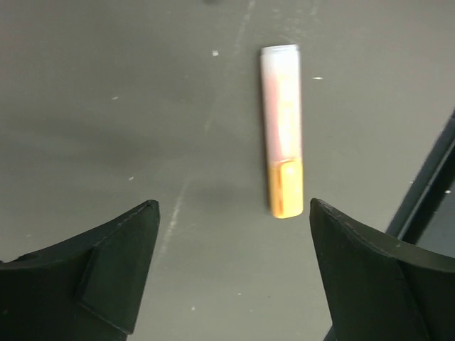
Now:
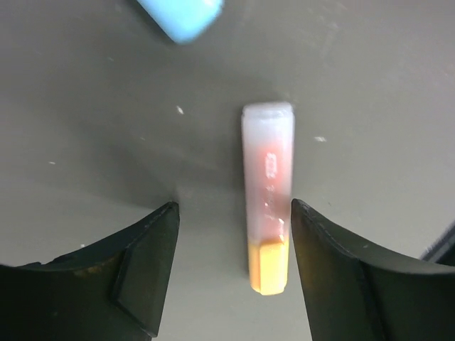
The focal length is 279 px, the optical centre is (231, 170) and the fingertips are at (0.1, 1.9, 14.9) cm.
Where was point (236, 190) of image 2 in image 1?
[257, 121]
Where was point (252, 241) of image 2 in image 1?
[272, 164]
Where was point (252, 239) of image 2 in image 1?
[271, 162]
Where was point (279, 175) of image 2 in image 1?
[290, 101]
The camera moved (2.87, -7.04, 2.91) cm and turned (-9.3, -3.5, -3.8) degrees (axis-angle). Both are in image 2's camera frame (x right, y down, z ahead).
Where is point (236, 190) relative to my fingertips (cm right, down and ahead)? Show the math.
Match in image 1: (257, 121)
Lens distortion: small
With the camera's turn undone = (257, 121) rotated by (9.3, 3.5, 3.8) degrees = (281, 74)
Shift in y = 74 − 190 = -116 px
Pixels from centre = 74 − 170 = -96 px
Depth = (focal length × move down − pixels from centre × move ahead) ÷ shift = (279 × (-7.04) − (-96) × 2.91) ÷ (-116) = (-1964.16 − (-279.36)) ÷ (-116) = -1684.8 ÷ (-116) = 14.5 cm
Right of the camera = (x − centre x) × depth ÷ focal length = (236 − 231) × 14.5 ÷ 279 = 0.3 cm
Down from the camera = (y − centre y) × depth ÷ focal length = (190 − 170) × 14.5 ÷ 279 = 1.0 cm
Offset = (right, down, depth) − fingertips = (0.3, 1.0, 14.5) − (0.1, 1.9, 14.9) = (0.2, -0.9, -0.4) cm
Between the fingers? yes
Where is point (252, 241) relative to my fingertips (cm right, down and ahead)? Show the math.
Match in image 1: (272, 164)
Lens distortion: small
With the camera's turn undone = (272, 164) rotated by (9.3, 3.5, 3.8) degrees = (292, 121)
Shift in y = 121 − 241 = -120 px
Pixels from centre = 121 − 170 = -49 px
Depth = (focal length × move down − pixels from centre × move ahead) ÷ shift = (279 × (-7.04) − (-49) × 2.91) ÷ (-120) = (-1964.16 − (-142.59)) ÷ (-120) = -1821.57 ÷ (-120) = 15.2 cm
Right of the camera = (x − centre x) × depth ÷ focal length = (252 − 231) × 15.2 ÷ 279 = 1.1 cm
Down from the camera = (y − centre y) × depth ÷ focal length = (241 − 170) × 15.2 ÷ 279 = 3.9 cm
Offset = (right, down, depth) − fingertips = (1.1, 3.9, 15.2) − (0.1, 1.9, 14.9) = (1.0, 2.0, 0.3) cm
Between the fingers? maybe
